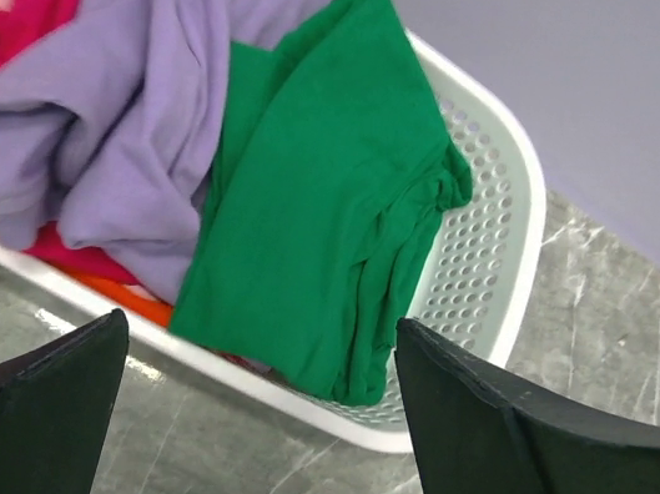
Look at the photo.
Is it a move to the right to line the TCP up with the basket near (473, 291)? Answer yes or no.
yes
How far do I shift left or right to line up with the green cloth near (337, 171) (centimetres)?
3.8 cm right.
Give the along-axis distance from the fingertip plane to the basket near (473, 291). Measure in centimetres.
Roughly 11.2 cm ahead of the tips.
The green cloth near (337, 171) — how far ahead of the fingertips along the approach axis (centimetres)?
Roughly 14.5 cm ahead of the tips.
